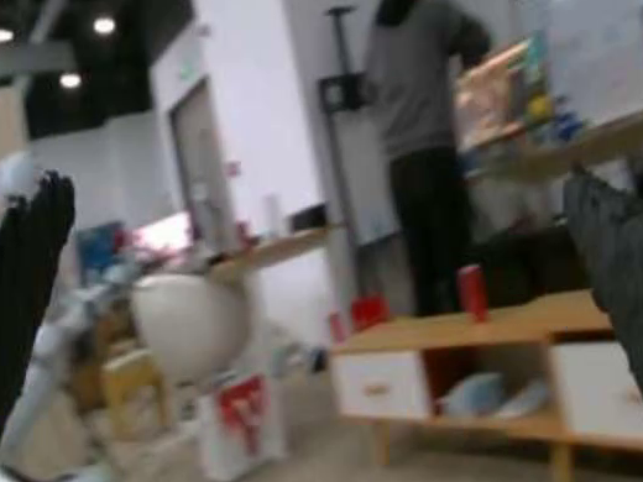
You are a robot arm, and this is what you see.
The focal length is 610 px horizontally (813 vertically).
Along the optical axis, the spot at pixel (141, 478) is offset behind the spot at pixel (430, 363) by 3.5 ft.
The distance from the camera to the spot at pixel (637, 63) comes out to 8.8 ft.
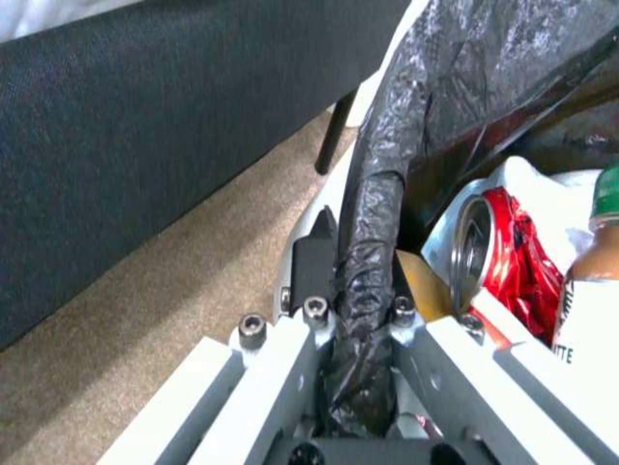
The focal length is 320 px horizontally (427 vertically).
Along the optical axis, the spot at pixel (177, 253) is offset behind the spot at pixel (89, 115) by 1.0 ft.
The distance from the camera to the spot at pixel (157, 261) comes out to 1.5 ft.
